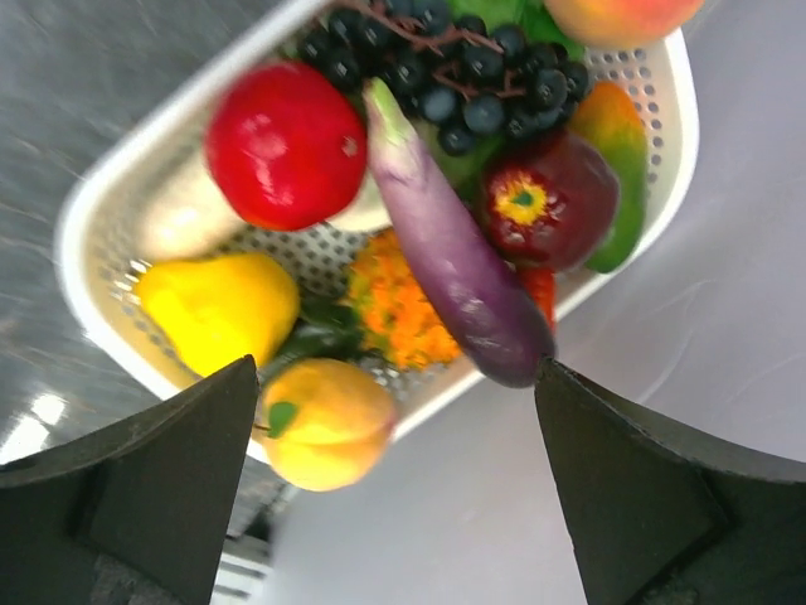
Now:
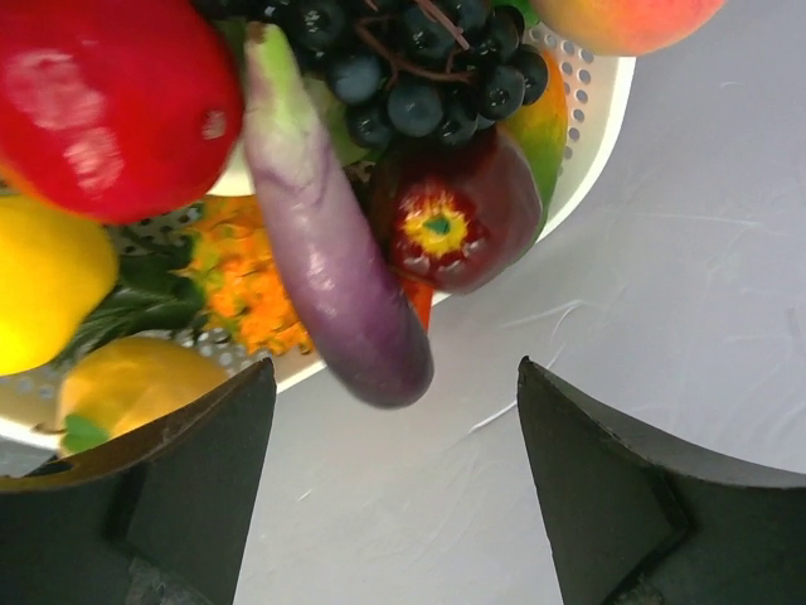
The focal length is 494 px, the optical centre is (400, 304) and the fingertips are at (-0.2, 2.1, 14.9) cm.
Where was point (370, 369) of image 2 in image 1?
[489, 332]
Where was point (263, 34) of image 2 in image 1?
[372, 84]
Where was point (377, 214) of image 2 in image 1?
[477, 210]
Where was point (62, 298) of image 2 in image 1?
[265, 311]
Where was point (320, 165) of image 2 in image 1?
[421, 162]
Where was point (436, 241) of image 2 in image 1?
[524, 212]
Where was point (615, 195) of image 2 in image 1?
[719, 187]
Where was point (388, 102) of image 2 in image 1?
[464, 114]
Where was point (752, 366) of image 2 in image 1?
out of view
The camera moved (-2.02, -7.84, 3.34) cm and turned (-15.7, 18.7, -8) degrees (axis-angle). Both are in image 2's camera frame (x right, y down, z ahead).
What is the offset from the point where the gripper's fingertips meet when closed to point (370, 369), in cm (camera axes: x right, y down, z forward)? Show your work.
Match in image 1: (489, 332)
Lens distortion: small
Corrected for the turn = (489, 332) rotated by (15.7, -18.7, 8) degrees = (331, 195)
Disparity in y = 195 - 369 = -174 px
Pixels from centre = 195 - 304 = -109 px
Depth = (focal length * move down - pixels from centre * move ahead) / disparity = (494 * (-7.84) - (-109) * 3.34) / (-174) = (-3872.96 - (-364.06)) / (-174) = -3508.9 / (-174) = 20.2 cm
Right of the camera = (x - centre x) * depth / focal length = (370 - 400) * 20.2 / 494 = -1.2 cm
Down from the camera = (y - centre y) * depth / focal length = (369 - 304) * 20.2 / 494 = 2.7 cm
Offset = (right, down, depth) - fingertips = (-1.2, 2.7, 20.2) - (-0.2, 2.1, 14.9) = (-1.0, 0.6, 5.3) cm
Is that point where the fingertips would close? no
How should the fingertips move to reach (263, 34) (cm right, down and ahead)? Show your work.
Match in image 1: (372, 84)
Lens distortion: small
Corrected for the turn = (372, 84) rotated by (15.7, -18.7, 8) degrees = (230, -148)
Disparity in y = -148 - 34 = -182 px
Pixels from centre = -148 - 304 = -452 px
Depth = (focal length * move down - pixels from centre * move ahead) / disparity = (494 * (-7.84) - (-452) * 3.34) / (-182) = (-3872.96 - (-1509.68)) / (-182) = -2363.28 / (-182) = 13.0 cm
Right of the camera = (x - centre x) * depth / focal length = (263 - 400) * 13.0 / 494 = -3.6 cm
Down from the camera = (y - centre y) * depth / focal length = (34 - 304) * 13.0 / 494 = -7.1 cm
Offset = (right, down, depth) - fingertips = (-3.6, -7.1, 13.0) - (-0.2, 2.1, 14.9) = (-3.4, -9.2, -1.9) cm
Is that point where the fingertips would close? no
